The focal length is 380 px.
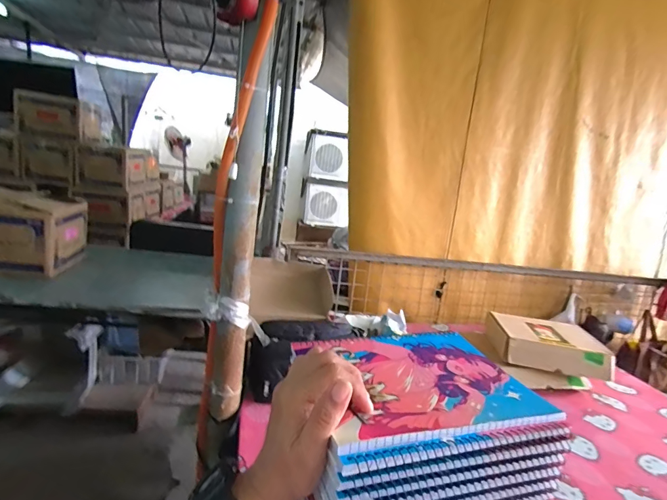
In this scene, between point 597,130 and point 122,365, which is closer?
point 597,130

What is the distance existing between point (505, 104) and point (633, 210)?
78.0cm

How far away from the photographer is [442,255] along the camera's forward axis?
1494 millimetres

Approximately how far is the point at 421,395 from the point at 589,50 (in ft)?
5.906

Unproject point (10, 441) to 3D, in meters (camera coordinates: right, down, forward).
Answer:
(-1.361, 0.808, 1.593)

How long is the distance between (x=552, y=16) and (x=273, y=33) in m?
1.361

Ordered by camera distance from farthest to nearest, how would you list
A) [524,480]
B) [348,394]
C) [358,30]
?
1. [358,30]
2. [524,480]
3. [348,394]

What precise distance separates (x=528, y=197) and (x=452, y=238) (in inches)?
14.56

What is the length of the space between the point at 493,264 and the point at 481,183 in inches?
12.85

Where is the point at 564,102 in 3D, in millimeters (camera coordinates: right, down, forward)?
(937, -599, 1532)

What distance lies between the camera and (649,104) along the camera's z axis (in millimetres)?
1612

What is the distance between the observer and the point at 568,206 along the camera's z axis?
5.154ft

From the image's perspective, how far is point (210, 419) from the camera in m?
0.792

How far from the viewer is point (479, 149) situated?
147.0 centimetres

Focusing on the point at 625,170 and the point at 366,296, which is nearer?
the point at 366,296

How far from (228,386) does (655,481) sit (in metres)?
0.869

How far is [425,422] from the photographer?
0.279m

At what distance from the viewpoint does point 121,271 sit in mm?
1817

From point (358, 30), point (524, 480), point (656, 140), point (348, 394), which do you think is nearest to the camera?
point (348, 394)

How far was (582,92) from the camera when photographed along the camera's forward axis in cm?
155.2

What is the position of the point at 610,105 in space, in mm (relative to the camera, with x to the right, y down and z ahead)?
(1157, -602, 1582)

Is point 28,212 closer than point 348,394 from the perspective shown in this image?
No

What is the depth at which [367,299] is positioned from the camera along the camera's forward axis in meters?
1.443
